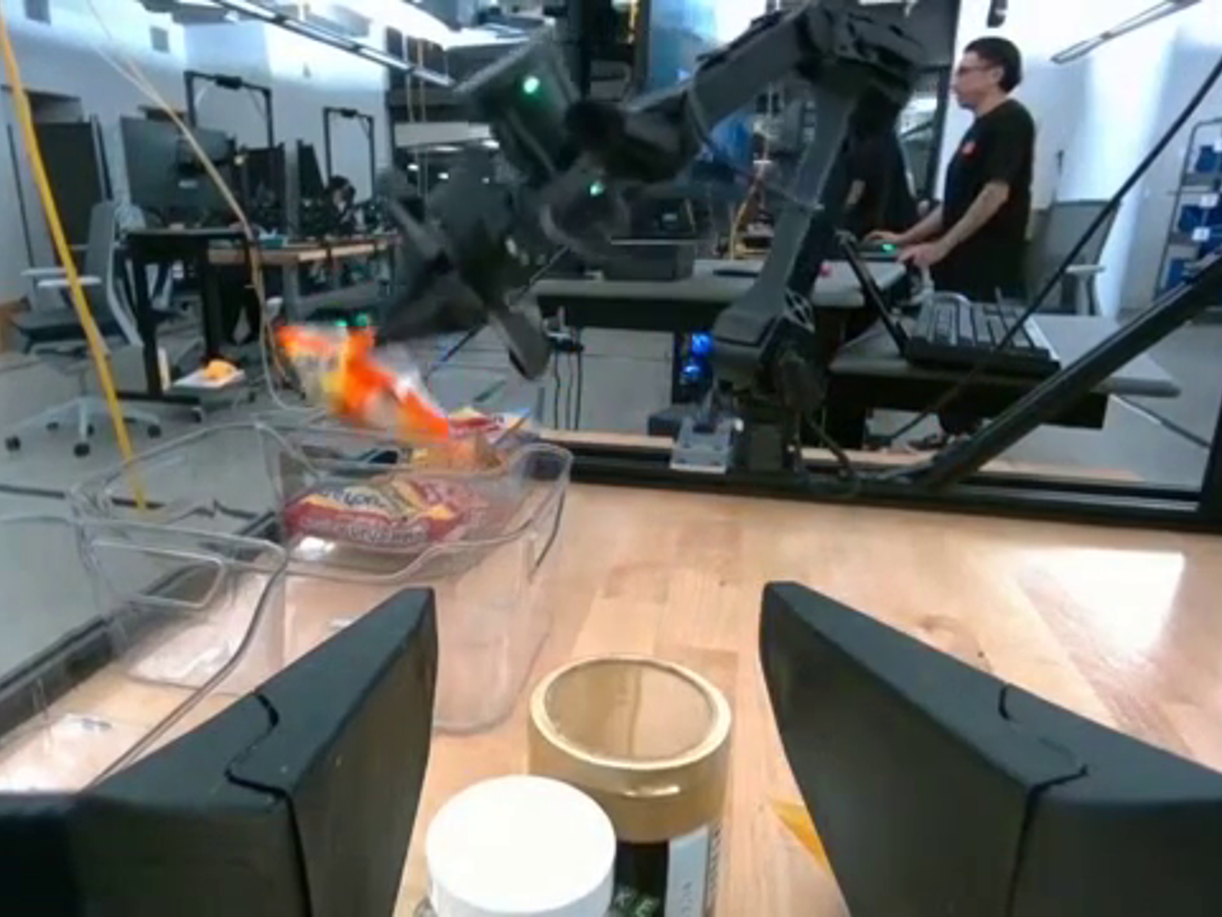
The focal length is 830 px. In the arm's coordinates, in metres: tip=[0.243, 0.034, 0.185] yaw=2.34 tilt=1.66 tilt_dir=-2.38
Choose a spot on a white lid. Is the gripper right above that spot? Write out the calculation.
White lid: at (523, 839)
Going straight down, the gripper lands: below the picture
Error right in the picture ≈ -0.009 m
Error up in the picture ≈ 0.060 m
Picture right, in the arm's axes = (cos(yaw), sin(yaw)) = (cos(2.34), sin(2.34)) = (-0.696, 0.718)
Picture up, in the arm's axes = (-sin(yaw), cos(yaw)) = (-0.718, -0.696)
Move = error right * picture right + error up * picture up = -0.009 * (-0.696, 0.718) + 0.060 * (-0.718, -0.696) = (-0.037, -0.048) m
Goal = tip + move = (0.243, 0.034) + (-0.037, -0.048) = (0.206, -0.014) m
Length of the move = sqrt((-0.037)^2 + (-0.048)^2) = 0.061 m
Lined up (within 0.02 m)? 0.061 >= 0.02, so no
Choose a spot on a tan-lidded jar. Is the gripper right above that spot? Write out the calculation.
Tan-lidded jar: at (630, 714)
Going straight down, the gripper lands: below the picture
Error right in the picture ≈ 0.025 m
Error up in the picture ≈ 0.122 m
Picture right, in the arm's axes = (cos(yaw), sin(yaw)) = (cos(2.34), sin(2.34)) = (-0.696, 0.718)
Picture up, in the arm's axes = (-sin(yaw), cos(yaw)) = (-0.718, -0.696)
Move = error right * picture right + error up * picture up = 0.025 * (-0.696, 0.718) + 0.122 * (-0.718, -0.696) = (-0.105, -0.067) m
Goal = tip + move = (0.243, 0.034) + (-0.105, -0.067) = (0.138, -0.033) m
Length of the move = sqrt((-0.105)^2 + (-0.067)^2) = 0.125 m
Lined up (within 0.02 m)? 0.125 >= 0.02, so no
